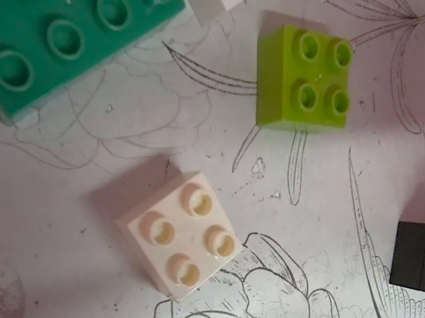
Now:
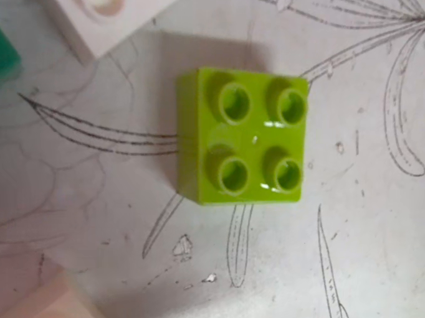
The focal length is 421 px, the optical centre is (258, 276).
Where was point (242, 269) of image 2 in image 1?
[297, 191]
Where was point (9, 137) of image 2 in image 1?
[154, 70]
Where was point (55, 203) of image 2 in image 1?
[179, 121]
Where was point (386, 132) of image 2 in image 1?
[393, 97]
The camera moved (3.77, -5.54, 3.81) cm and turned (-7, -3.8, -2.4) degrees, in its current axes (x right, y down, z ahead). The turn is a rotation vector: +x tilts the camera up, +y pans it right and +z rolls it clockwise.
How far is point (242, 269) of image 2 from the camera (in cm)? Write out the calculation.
Match in image 1: (297, 191)
Lens distortion: small, but non-square pixels can throw off triangulation
Depth ≈ 14.3 cm
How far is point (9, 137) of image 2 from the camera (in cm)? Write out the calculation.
Match in image 1: (154, 70)
Lens distortion: small, but non-square pixels can throw off triangulation
Depth ≈ 10.3 cm
